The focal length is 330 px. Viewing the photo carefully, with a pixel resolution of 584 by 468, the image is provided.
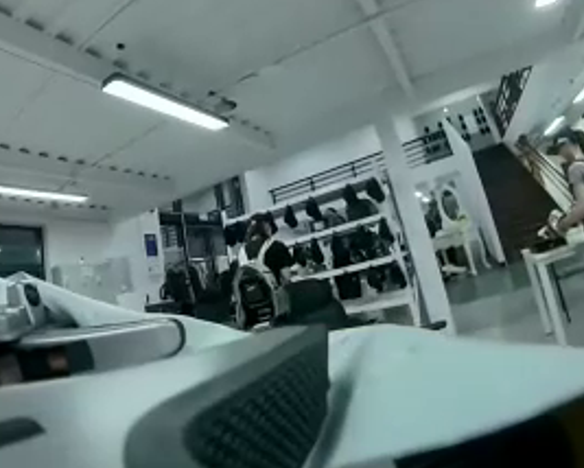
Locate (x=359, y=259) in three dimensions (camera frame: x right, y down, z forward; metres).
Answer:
(0.669, 0.263, 3.276)

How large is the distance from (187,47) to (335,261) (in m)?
2.381

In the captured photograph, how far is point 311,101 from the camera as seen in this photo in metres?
3.552

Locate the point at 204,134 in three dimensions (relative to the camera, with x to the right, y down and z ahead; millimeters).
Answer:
(-1074, -1158, 3825)

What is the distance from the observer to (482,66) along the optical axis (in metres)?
2.929

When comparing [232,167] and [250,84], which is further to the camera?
[232,167]

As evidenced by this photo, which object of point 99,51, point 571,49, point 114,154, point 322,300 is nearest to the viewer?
point 322,300

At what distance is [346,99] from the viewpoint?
11.968 feet

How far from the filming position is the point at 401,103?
3415 millimetres

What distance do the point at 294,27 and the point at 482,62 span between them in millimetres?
2248

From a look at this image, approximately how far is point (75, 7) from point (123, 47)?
502mm

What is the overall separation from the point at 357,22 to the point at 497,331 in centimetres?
311.5

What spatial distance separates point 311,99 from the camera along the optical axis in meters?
3.518

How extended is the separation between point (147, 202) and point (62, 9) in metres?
3.414

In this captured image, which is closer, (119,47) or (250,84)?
(119,47)

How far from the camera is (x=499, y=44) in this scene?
9.071ft

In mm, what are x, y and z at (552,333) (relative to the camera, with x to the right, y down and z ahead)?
(2097, 937, 2243)

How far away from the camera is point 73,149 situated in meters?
3.554

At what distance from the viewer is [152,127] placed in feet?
11.321

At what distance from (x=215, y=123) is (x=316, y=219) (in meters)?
1.397

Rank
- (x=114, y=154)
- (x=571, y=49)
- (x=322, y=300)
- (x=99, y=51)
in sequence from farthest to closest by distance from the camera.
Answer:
(x=114, y=154), (x=571, y=49), (x=99, y=51), (x=322, y=300)

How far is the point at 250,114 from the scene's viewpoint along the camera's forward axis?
3612 millimetres

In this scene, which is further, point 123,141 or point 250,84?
point 123,141
